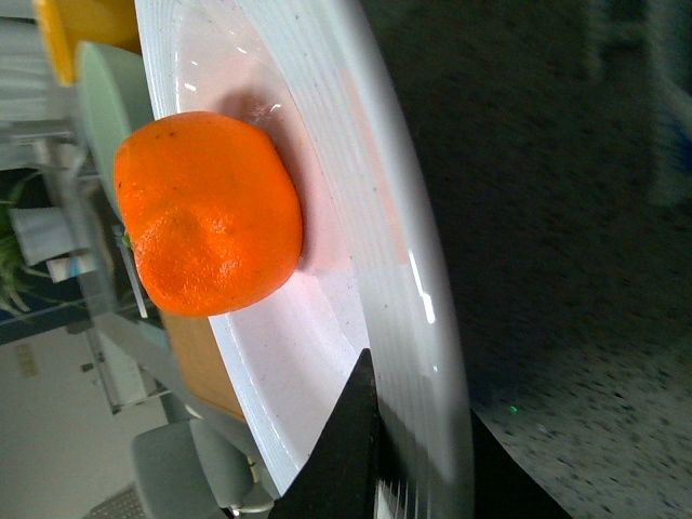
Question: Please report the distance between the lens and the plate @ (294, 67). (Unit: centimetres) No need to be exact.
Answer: 7 cm

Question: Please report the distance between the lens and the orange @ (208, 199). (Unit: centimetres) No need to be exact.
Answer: 12 cm

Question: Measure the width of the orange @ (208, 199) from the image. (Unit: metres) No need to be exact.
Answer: 0.05 m

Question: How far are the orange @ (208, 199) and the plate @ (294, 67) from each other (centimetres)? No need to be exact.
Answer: 7 cm

